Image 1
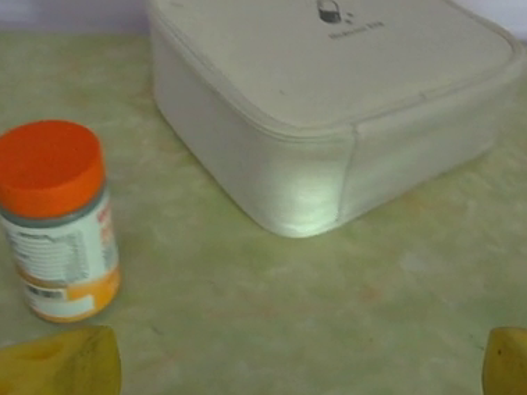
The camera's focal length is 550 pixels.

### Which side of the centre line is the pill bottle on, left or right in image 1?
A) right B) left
B

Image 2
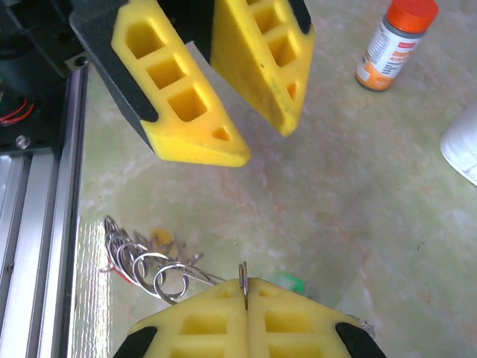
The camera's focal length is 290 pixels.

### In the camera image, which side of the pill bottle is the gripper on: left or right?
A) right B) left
B

